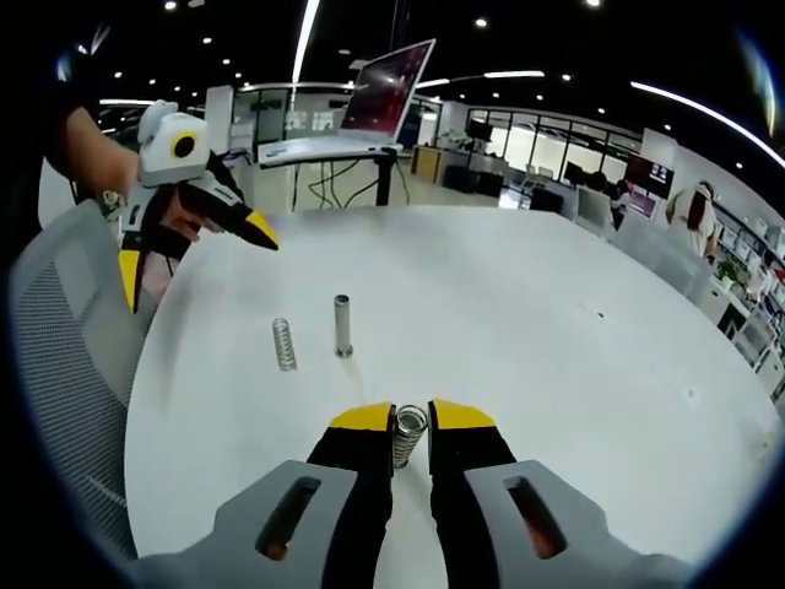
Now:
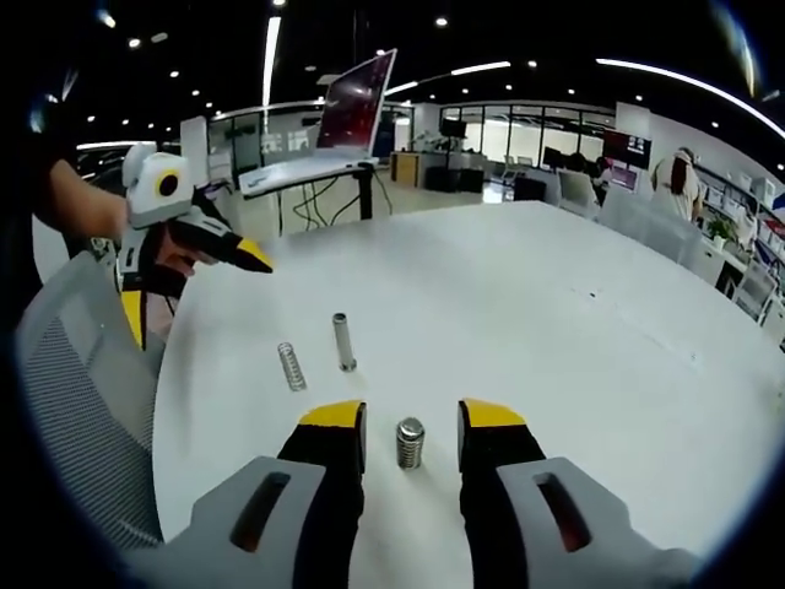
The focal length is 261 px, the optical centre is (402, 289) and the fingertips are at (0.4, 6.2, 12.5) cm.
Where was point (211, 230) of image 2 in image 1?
[222, 198]
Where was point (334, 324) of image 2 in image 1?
[335, 305]
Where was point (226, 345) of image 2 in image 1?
[220, 314]
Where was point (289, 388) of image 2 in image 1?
[279, 366]
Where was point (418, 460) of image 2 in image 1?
[406, 459]
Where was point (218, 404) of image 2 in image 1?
[203, 373]
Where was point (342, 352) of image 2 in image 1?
[340, 336]
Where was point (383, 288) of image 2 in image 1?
[390, 276]
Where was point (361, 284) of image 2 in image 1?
[367, 268]
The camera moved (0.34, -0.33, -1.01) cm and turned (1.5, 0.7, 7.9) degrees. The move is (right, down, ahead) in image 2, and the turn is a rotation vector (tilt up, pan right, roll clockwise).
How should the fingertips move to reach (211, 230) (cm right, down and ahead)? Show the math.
Same point in image 1: (222, 198)
Lens distortion: too large to triangulate
Estimated depth ~ 21.1 cm
Right of the camera ~ -19.8 cm
Down from the camera ~ -6.1 cm
Offset = (right, down, depth) - fingertips = (-19.8, -6.1, 21.1) - (0.4, 6.2, 12.5) = (-20.2, -12.3, 8.6) cm
If I closed now, would that point be between the fingertips? no
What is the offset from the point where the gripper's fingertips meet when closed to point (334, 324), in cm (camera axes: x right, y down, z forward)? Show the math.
Same point in image 1: (335, 305)
Lens distortion: small
Corrected for the turn = (335, 305) rotated by (-1.5, -0.7, -7.9) degrees = (335, 321)
Disparity in y = 321 - 324 = -3 px, too small to triangulate
Estimated depth ~ 20.1 cm
Right of the camera ~ -5.5 cm
Down from the camera ~ 2.8 cm
Offset = (right, down, depth) - fingertips = (-5.5, 2.8, 20.1) - (0.4, 6.2, 12.5) = (-5.9, -3.4, 7.6) cm
If I closed now, would that point be between the fingertips? no
